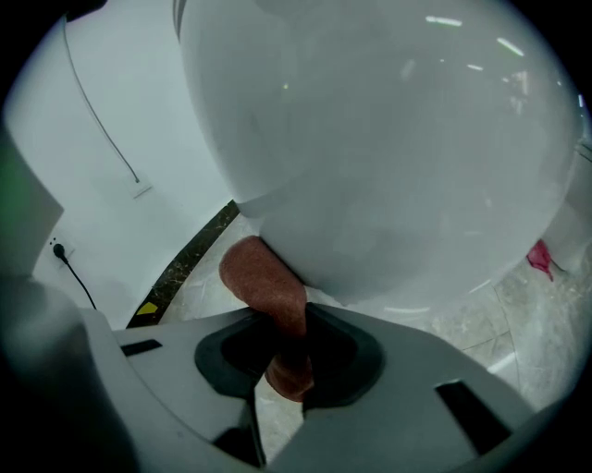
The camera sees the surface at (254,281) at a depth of nine centimetres.
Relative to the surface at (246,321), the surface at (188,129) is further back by forty centimetres.
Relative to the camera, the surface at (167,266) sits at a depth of forty centimetres.
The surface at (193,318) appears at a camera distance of thirty-two centimetres.
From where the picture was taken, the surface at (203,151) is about fifty-seven centimetres away.
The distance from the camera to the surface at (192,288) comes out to forty-two centimetres.
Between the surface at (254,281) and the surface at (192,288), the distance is fifty-one centimetres.
